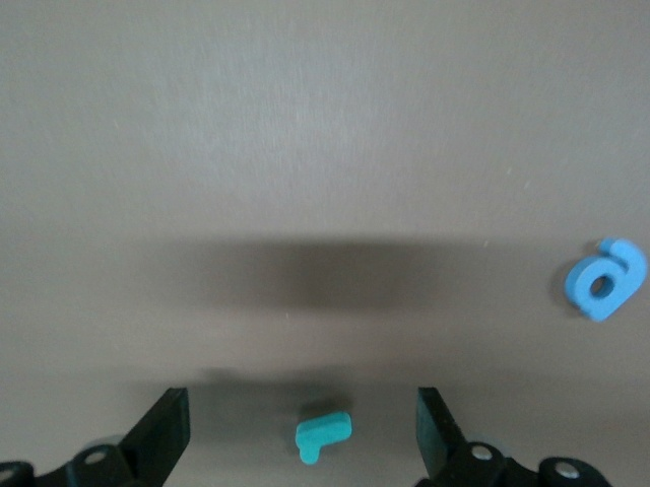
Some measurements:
Along the tool axis, the blue round letter at pixel [606, 281] sits beyond the tool tip by 9 millimeters.
The gripper's vertical error to the blue round letter at pixel [606, 281], expressed in its own frame, is 47 millimeters up.
Relative to my fingers, the blue round letter at pixel [606, 281] is on my right.
